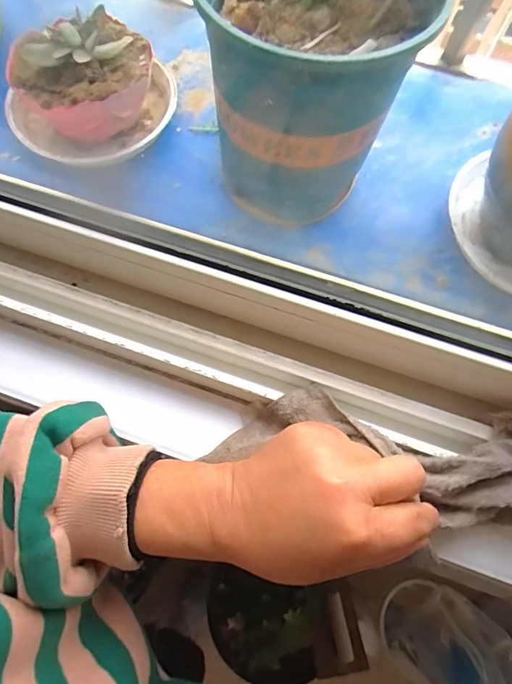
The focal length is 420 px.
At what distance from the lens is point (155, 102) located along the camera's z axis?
0.44 meters

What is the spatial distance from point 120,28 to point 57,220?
0.24 meters

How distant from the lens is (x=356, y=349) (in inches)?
12.89

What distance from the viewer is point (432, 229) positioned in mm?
404

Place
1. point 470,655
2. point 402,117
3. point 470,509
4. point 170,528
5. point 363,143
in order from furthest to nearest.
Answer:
point 470,655 → point 402,117 → point 363,143 → point 470,509 → point 170,528

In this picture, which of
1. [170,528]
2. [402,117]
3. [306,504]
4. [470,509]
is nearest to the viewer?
[306,504]

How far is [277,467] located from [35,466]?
139 mm

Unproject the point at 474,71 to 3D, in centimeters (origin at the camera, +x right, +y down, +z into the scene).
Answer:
(25.8, -32.0, 51.3)

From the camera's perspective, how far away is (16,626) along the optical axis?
239 millimetres

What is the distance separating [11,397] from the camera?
0.33m

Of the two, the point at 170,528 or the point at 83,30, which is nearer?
the point at 170,528

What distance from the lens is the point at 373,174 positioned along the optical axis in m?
0.43

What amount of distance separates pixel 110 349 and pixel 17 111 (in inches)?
10.34

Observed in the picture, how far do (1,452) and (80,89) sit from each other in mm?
300

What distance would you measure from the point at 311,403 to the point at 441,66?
0.46m

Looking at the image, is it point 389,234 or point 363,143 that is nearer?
point 363,143

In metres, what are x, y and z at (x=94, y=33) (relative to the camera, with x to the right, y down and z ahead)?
(-0.140, -0.265, 0.361)

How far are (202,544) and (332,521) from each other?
3.29 inches

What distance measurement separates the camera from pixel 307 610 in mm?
755

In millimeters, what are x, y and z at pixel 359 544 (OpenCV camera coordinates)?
(51, 99, 211)

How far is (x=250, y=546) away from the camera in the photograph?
9.29 inches

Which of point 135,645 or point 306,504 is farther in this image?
point 135,645

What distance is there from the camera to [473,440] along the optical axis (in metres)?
0.32
